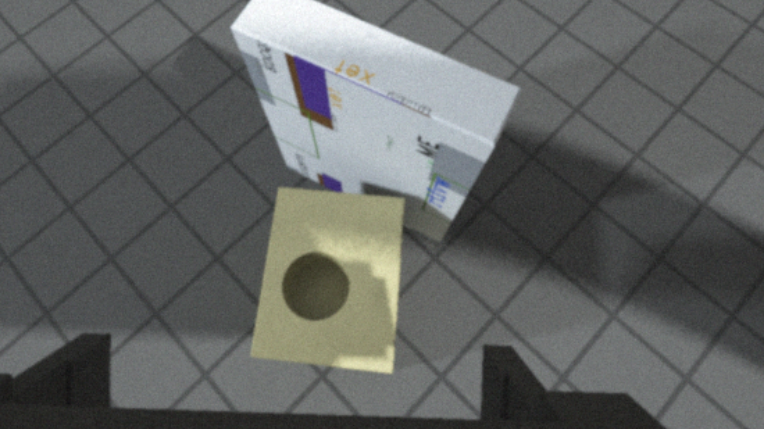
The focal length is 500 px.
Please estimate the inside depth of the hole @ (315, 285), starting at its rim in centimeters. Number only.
1.7
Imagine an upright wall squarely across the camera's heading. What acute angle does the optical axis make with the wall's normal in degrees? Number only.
73
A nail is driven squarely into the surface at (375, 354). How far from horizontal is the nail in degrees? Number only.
90
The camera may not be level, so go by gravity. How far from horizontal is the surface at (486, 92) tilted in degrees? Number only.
0
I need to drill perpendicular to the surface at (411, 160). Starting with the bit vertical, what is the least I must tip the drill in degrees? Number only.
90
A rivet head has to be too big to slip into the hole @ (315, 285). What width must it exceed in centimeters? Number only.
2.4
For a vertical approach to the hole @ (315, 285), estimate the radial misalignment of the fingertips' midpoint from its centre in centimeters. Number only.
3.0
